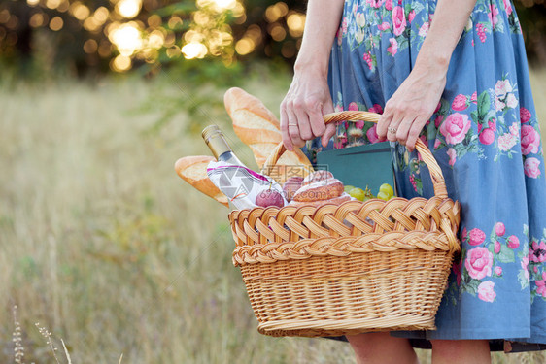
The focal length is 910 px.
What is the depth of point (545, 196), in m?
1.655
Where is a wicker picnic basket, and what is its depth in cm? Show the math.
Location: (348, 259)
Endpoints: (243, 277), (457, 240)
Apparent size = √((457 − 243)² + (277 − 240)²) = 217 px
Real size ≈ 36.6 cm
Distance = focal length × real size / apparent size = 910 × 36.6 / 217 = 153.5 cm
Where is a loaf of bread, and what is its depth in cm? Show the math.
Location: (262, 134)
Endpoints: (227, 90), (301, 176)
Apparent size = √((301 − 227)² + (176 − 90)²) = 113 px
Real size ≈ 23.7 cm
Distance = focal length × real size / apparent size = 910 × 23.7 / 113 = 190.9 cm
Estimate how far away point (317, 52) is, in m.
1.785
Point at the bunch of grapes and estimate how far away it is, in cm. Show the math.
Location: (367, 193)
Endpoints: (345, 191), (393, 192)
Apparent size = √((393 − 345)² + (192 − 191)²) = 48 px
Real size ≈ 8.8 cm
Distance = focal length × real size / apparent size = 910 × 8.8 / 48 = 166.8 cm
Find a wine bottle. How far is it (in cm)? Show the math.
Location: (220, 146)
Endpoints: (205, 128), (242, 166)
Apparent size = √((242 − 205)² + (166 − 128)²) = 53 px
Real size ≈ 10.2 cm
Distance = focal length × real size / apparent size = 910 × 10.2 / 53 = 175.1 cm
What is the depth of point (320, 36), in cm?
179.8
